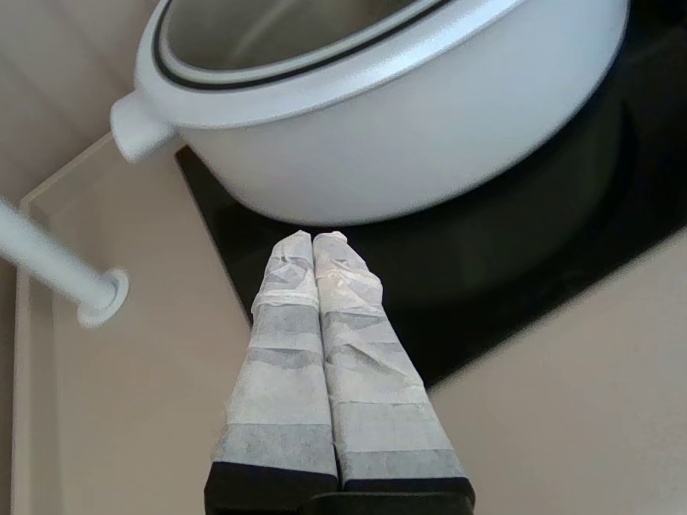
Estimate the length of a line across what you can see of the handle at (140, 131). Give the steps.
True size: about 4.8 cm
Edges: (118, 100), (154, 150)
Size in the image = sqrt((154 - 118)^2 + (150 - 100)^2) = 62 px
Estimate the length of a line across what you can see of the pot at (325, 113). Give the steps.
True size: about 31.2 cm
Edges: (111, 113), (574, 113)
Size in the image = 574 - 111 = 463 px
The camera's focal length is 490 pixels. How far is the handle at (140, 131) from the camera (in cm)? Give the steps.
Depth = focal length * true size / size in the image = 490 * 4.8 / 62 = 37.9 cm
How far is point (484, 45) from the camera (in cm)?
23.0
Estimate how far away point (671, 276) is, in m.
0.236
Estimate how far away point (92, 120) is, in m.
0.575
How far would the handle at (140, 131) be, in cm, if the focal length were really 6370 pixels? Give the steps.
Depth = focal length * true size / size in the image = 6370 * 4.8 / 62 = 493.2 cm
